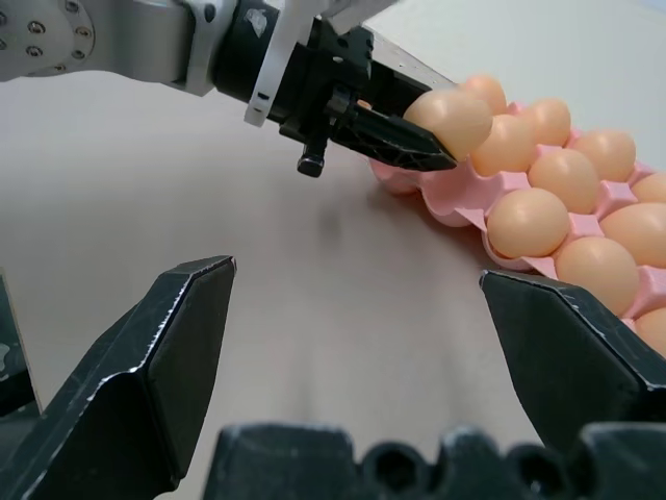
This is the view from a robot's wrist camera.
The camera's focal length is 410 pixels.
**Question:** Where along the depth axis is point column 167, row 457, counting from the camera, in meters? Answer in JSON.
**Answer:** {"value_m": 0.065}

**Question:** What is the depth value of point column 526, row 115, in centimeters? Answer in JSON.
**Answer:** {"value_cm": 27.6}

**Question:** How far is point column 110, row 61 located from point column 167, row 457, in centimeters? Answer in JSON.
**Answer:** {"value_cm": 19.2}

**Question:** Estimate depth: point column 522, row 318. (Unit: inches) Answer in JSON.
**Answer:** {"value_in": 3.4}

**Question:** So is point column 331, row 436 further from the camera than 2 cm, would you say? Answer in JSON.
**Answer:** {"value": true}

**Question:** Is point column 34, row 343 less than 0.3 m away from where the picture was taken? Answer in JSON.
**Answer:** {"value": true}

